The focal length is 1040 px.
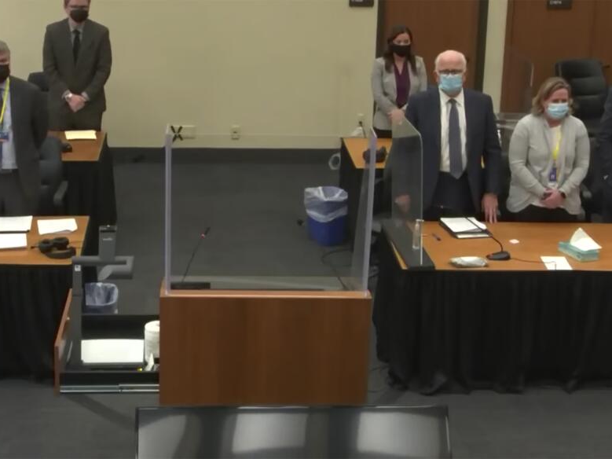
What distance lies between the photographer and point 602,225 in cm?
533

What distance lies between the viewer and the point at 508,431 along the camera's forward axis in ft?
14.6

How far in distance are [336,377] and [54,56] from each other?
14.6ft

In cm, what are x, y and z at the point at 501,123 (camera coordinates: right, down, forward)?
(144, -78, 770)

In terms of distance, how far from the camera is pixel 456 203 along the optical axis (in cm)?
534

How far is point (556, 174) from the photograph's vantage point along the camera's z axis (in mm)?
5217

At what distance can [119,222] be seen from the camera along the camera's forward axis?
722cm

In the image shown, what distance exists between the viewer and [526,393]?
482 cm

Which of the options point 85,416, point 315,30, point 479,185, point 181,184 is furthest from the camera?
point 315,30

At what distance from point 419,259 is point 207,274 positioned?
1462mm

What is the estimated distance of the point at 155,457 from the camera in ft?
9.39

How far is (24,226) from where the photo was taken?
16.4ft

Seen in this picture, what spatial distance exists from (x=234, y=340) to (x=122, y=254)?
3.40 metres

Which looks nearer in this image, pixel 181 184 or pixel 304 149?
pixel 181 184

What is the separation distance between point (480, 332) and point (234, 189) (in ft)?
12.1

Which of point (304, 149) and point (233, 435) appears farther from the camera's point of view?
point (304, 149)

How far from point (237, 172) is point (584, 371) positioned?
4.08m

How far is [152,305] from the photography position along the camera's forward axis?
5.69 meters

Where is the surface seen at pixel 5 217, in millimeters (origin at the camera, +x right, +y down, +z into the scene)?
(-1528, -62, 5252)

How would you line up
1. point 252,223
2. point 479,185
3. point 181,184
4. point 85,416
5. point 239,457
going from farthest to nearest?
1. point 252,223
2. point 479,185
3. point 85,416
4. point 181,184
5. point 239,457

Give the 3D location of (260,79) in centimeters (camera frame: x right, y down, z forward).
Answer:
(-39, -128, 890)

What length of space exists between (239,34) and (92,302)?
4624mm

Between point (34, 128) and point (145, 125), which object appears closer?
point (34, 128)
